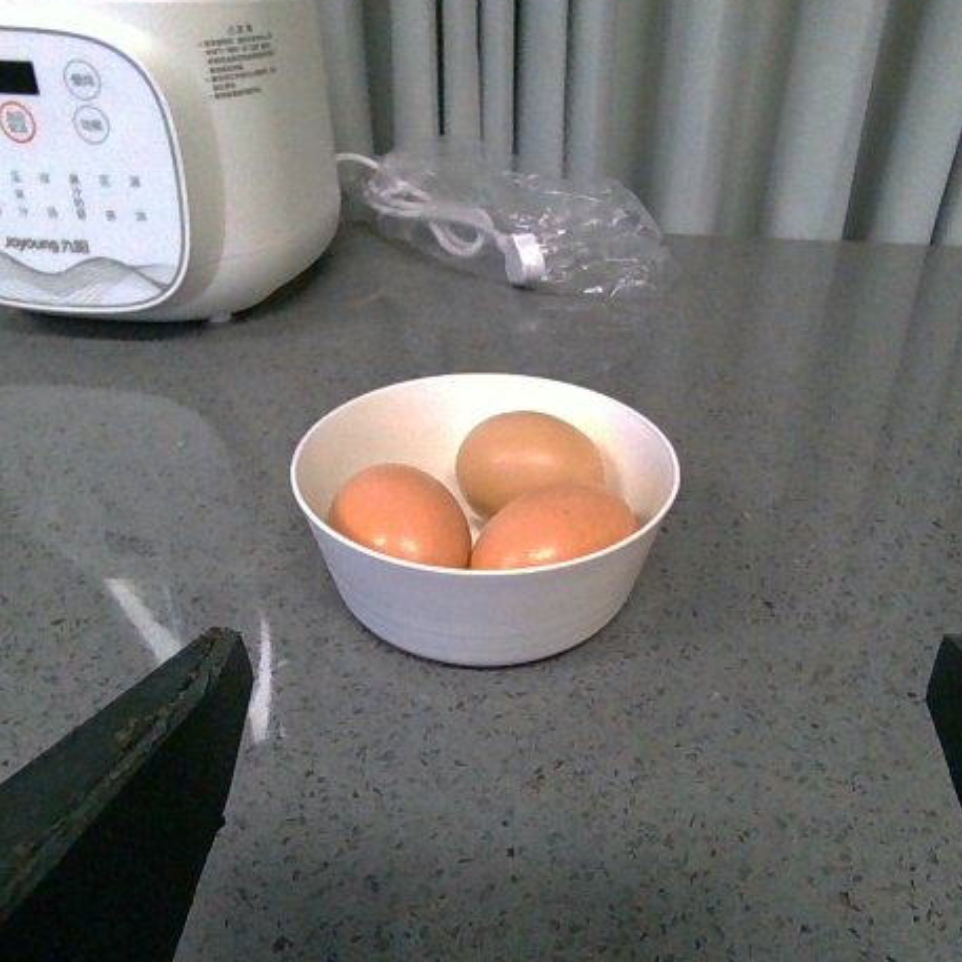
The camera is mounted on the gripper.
- forward reach from the jaw tips to the white bowl at 451,615 (centimetres): 10
- the white bowl at 451,615 side-to-side offset from the jaws (centimetres): left: 2
